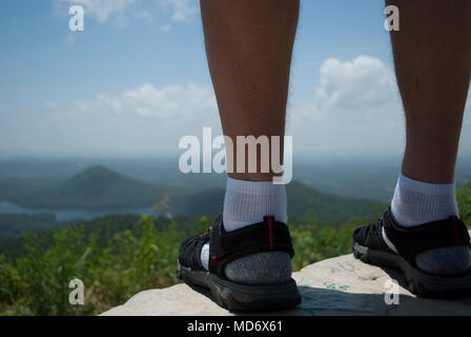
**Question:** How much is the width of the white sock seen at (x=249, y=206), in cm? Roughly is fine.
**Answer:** 7 cm wide.

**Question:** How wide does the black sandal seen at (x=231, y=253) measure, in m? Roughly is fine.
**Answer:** Just about 0.11 m.

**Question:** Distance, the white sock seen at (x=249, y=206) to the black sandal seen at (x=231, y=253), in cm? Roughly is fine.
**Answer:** Straight line: 7 cm.

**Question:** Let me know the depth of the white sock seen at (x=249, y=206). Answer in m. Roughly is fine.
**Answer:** Roughly 0.62 m.

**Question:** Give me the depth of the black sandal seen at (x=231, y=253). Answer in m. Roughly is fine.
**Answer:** 0.62 m or so.

